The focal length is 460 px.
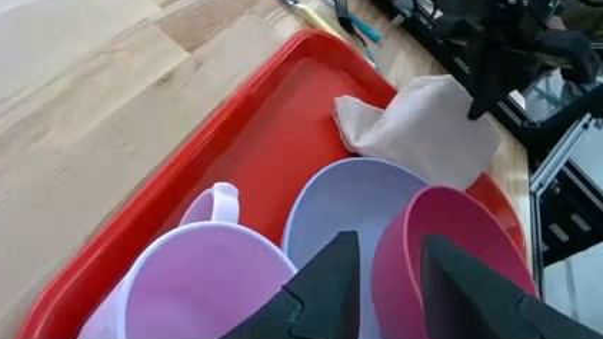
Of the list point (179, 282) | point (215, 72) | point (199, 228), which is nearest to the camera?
point (199, 228)

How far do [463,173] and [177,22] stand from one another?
1.091 ft

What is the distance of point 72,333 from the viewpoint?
235mm

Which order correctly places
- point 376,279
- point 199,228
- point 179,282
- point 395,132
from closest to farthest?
point 199,228 → point 179,282 → point 376,279 → point 395,132

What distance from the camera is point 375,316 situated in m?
0.348

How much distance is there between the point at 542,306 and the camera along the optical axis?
0.213ft

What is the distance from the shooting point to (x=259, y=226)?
0.344 metres

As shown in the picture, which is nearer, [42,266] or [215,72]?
[42,266]

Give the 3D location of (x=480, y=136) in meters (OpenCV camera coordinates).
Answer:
(0.205, -0.038, 0.510)

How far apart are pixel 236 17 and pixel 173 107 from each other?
0.153m

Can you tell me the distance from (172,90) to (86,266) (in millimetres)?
167

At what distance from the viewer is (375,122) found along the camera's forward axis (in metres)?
0.481

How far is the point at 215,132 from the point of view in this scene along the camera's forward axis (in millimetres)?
342

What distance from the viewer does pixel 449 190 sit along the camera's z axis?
0.352 m

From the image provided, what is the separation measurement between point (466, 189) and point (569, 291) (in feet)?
8.694

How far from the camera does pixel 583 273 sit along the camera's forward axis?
2847 millimetres

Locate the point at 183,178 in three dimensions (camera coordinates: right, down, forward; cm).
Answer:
(-7.6, 0.6, 31.1)

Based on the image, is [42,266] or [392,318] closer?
[42,266]

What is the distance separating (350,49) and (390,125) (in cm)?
10.8

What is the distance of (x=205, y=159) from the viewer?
0.335 metres

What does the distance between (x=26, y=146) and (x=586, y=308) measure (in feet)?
10.342

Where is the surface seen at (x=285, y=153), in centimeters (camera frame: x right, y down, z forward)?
(-1.3, -1.3, 40.2)
